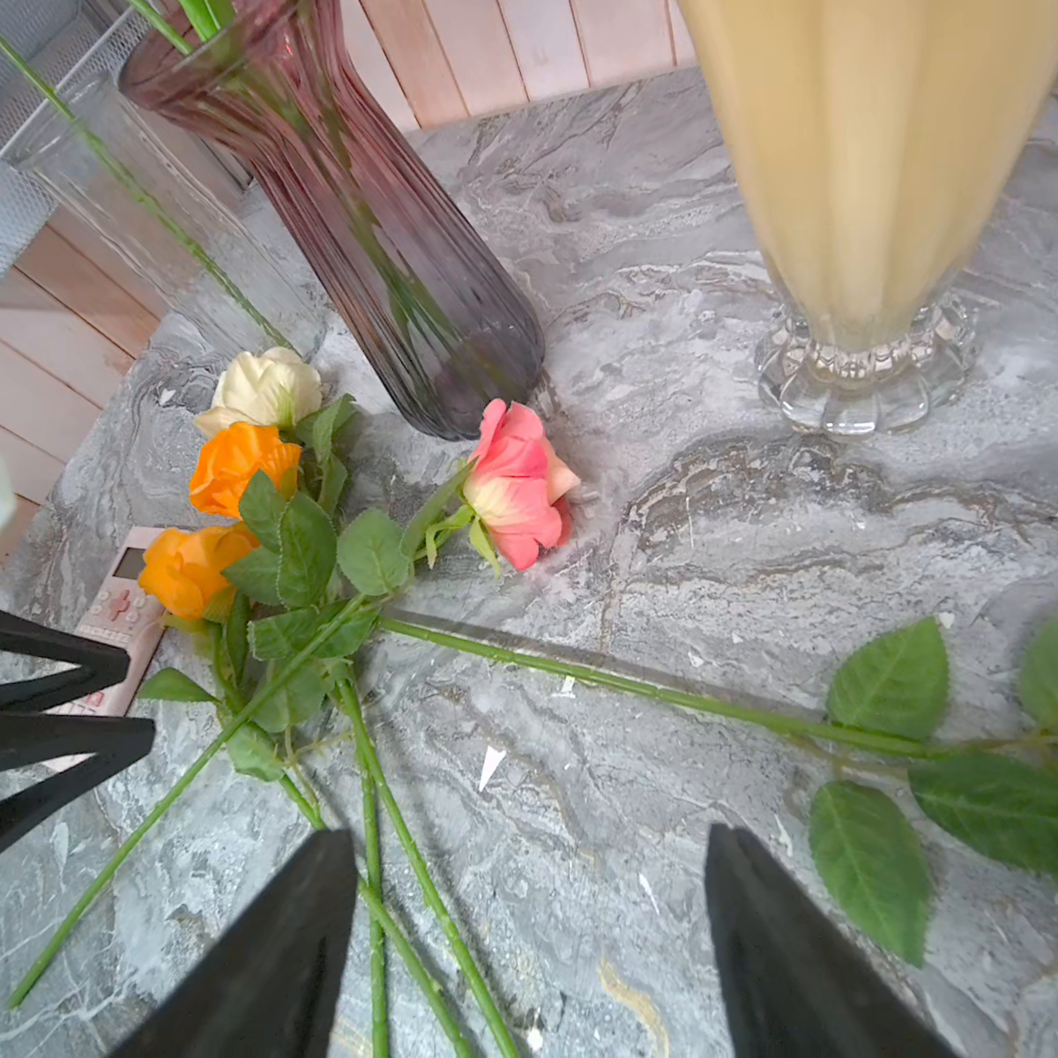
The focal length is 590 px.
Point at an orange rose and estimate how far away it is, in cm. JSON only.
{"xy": [247, 450], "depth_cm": 37.4}
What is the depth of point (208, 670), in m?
0.384
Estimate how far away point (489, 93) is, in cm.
58.9
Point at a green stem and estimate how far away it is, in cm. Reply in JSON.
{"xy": [341, 692], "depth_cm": 31.3}
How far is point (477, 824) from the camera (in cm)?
26.8
